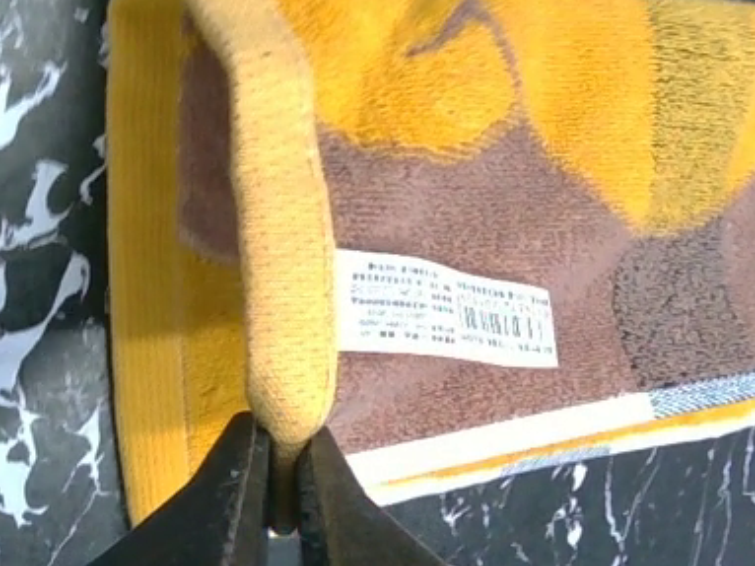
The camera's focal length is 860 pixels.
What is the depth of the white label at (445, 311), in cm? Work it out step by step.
Real size ≈ 2.0 cm
Edges: (441, 356), (450, 269)
Size in the image = √((450 - 441)² + (356 - 269)²) = 87 px
Distance = focal length × real size / size in the image = 860 × 2.0 / 87 = 19.8 cm
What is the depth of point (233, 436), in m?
0.130
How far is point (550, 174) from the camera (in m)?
0.212
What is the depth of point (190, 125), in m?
0.166
